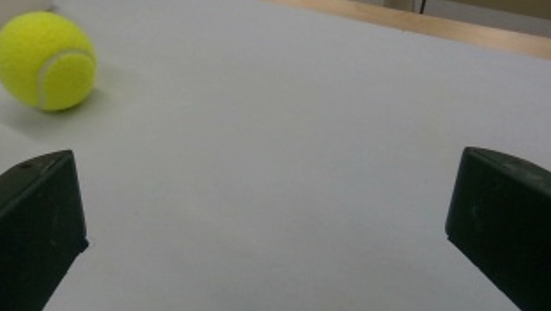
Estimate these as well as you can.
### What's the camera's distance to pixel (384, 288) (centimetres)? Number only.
18.4

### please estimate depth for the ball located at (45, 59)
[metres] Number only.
0.233

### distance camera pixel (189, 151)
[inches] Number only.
9.8

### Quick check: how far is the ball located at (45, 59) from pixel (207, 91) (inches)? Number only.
4.6

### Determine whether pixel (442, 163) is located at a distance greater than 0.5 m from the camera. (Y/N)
N

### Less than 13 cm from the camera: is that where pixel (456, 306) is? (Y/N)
N

